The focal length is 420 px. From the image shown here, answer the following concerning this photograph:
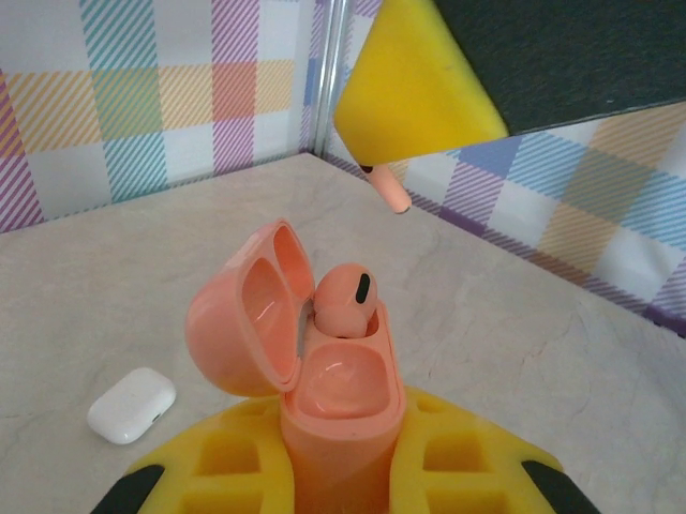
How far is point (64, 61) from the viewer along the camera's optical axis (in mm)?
473

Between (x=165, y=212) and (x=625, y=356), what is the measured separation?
603 millimetres

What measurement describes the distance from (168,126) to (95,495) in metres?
0.49

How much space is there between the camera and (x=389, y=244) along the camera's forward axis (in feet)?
1.97

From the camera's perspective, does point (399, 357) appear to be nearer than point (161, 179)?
Yes

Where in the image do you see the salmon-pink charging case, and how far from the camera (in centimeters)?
(341, 398), 7.3 centimeters

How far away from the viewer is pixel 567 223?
25.48 inches

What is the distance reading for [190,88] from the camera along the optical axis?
2.002 feet

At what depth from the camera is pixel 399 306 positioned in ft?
1.61

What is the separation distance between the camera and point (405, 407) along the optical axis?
68mm

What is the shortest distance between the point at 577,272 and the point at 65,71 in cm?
75.5

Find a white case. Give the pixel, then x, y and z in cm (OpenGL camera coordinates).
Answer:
(131, 405), at (-15.4, -11.0, -31.4)

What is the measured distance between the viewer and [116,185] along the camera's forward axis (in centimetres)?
58.6

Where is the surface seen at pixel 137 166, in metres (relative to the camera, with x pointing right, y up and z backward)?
(-0.285, 0.132, -0.599)

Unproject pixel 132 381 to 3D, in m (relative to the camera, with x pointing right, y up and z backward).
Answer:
(-0.161, -0.097, -0.330)

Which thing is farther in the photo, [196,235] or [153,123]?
[153,123]

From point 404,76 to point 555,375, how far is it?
17.71 inches

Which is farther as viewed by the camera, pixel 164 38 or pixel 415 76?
pixel 164 38

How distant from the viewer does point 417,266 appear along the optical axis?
56.6cm
